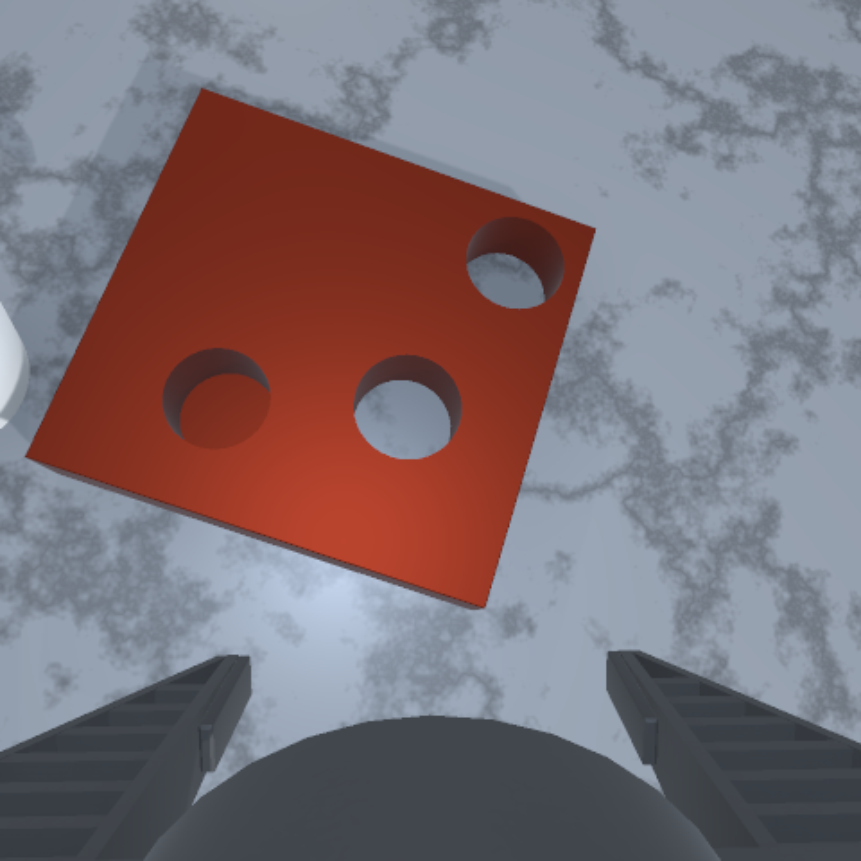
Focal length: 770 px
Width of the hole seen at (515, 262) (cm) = 4.2
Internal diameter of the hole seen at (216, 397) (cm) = 4.1
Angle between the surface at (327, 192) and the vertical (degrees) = 90
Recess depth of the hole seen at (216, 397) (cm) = 3.3
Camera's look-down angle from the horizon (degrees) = 75
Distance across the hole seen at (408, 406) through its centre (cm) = 4.3
